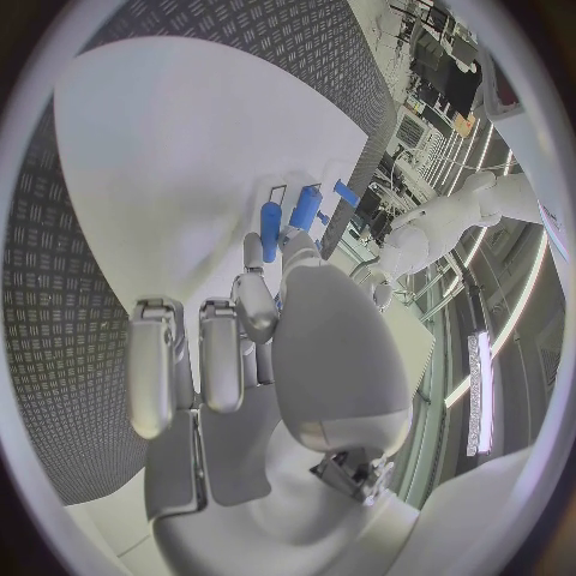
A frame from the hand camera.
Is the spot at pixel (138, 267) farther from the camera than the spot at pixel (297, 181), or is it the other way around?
the spot at pixel (297, 181)
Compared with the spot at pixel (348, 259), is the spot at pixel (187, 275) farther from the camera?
no
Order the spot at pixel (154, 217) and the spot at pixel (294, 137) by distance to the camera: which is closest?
the spot at pixel (154, 217)
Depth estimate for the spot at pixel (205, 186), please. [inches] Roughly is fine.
3 inches
